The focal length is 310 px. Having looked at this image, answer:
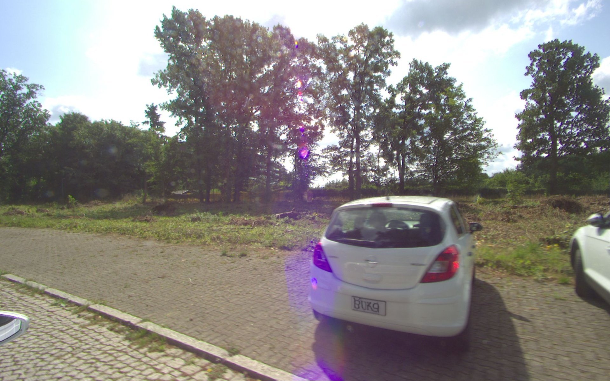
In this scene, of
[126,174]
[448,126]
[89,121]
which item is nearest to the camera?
[448,126]

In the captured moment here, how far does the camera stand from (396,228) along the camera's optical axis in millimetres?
5388

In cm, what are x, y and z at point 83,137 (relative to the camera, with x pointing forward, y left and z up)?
(5880, 4182, 1059)

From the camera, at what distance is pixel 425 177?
146ft

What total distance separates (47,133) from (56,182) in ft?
35.9

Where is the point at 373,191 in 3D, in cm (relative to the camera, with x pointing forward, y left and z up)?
(5166, -1128, 73)

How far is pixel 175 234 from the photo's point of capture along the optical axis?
1144 centimetres

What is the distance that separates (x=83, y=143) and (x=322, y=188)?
46.4 m

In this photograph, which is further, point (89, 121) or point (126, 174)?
point (89, 121)

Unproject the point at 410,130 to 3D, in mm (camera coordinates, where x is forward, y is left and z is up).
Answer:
(46550, -15682, 9408)

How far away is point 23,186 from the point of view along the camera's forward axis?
70059 mm

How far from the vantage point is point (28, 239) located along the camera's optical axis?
11.8 meters

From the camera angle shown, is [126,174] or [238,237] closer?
[238,237]

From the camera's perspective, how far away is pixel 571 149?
43530 millimetres

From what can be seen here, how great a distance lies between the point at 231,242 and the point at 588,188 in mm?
59794

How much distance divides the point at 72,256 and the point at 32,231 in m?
9.02

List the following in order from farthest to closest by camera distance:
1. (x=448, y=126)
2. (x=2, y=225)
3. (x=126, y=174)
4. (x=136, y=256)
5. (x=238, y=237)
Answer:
(x=126, y=174), (x=448, y=126), (x=2, y=225), (x=238, y=237), (x=136, y=256)

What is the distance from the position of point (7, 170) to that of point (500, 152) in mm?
83443

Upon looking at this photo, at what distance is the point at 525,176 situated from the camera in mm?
51103

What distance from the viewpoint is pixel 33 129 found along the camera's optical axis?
60.0m

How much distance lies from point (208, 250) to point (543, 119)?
171ft

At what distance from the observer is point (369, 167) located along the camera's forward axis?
158ft

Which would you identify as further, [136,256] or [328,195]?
[328,195]
